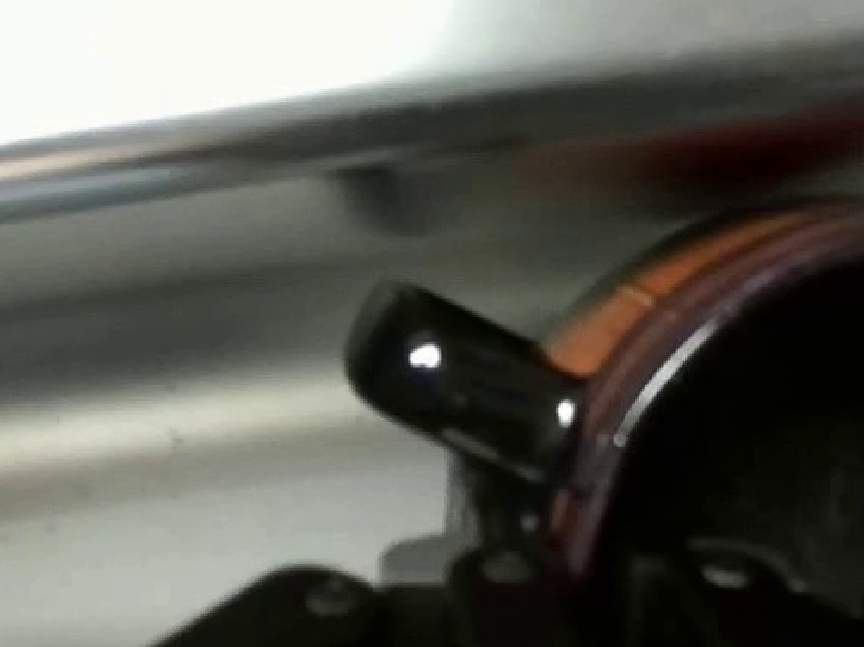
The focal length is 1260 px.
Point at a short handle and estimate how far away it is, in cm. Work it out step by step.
Position in the image: (462, 375)
Endpoints: (353, 328), (568, 433)
Size in the image = sqrt((568 - 353)^2 + (433 - 328)^2) = 239 px
Physical size: about 2.8 cm
Distance = focal length * physical size / size in the image = 1260 * 2.8 / 239 = 14.8 cm
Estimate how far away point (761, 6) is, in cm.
13.0
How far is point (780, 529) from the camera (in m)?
0.190
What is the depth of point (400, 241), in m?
0.245
